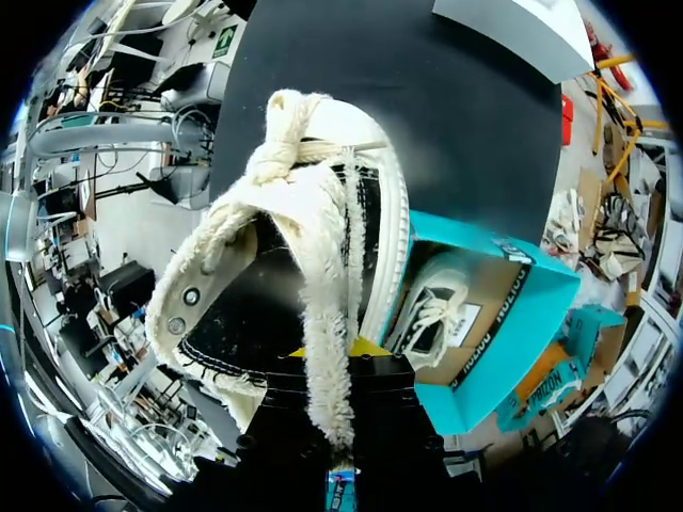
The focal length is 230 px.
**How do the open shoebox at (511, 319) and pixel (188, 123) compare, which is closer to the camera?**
the open shoebox at (511, 319)

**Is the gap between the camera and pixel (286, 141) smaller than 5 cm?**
no

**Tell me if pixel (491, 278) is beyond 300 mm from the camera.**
yes

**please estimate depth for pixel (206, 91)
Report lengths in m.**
0.71 m

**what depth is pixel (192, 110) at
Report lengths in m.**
0.76 m

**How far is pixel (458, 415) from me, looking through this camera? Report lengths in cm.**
37 cm

